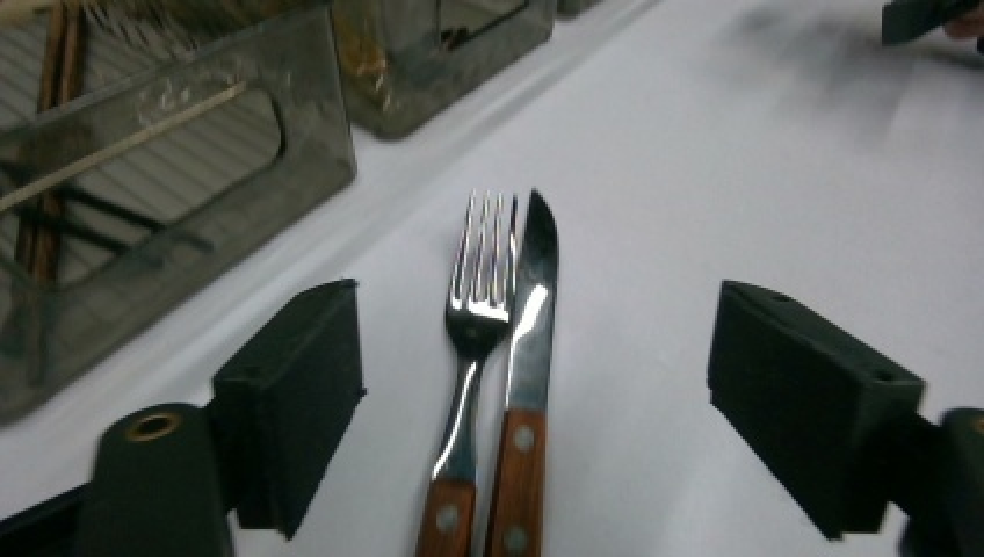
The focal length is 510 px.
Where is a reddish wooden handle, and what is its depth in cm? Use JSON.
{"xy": [514, 534], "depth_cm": 13.0}
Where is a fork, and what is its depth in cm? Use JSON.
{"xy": [483, 272], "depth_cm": 19.4}
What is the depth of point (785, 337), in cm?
7.7
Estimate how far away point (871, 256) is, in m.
0.215
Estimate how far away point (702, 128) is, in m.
0.266
